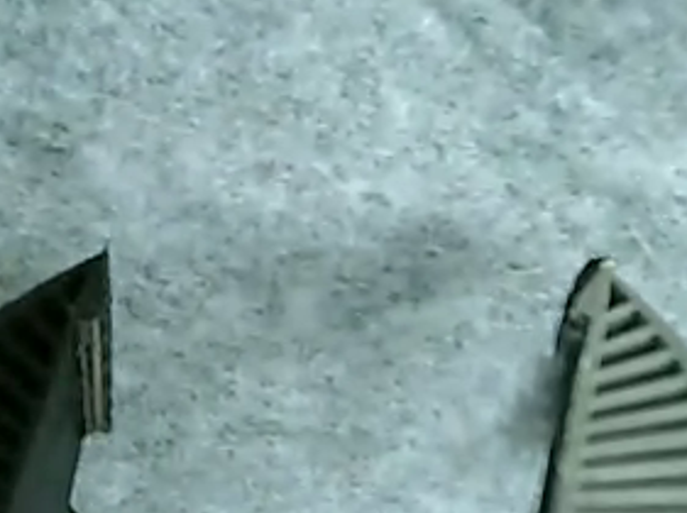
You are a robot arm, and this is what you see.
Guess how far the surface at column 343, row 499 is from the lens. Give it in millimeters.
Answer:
Around 169 millimeters.
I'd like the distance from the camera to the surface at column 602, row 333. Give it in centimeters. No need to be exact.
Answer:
Around 12 centimeters.
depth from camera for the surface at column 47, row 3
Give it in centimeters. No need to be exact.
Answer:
Around 11 centimeters.
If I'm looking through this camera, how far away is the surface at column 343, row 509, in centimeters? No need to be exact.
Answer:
Around 17 centimeters.
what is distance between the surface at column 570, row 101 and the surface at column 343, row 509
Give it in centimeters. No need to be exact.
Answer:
Around 7 centimeters.
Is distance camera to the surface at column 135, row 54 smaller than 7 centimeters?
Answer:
No.
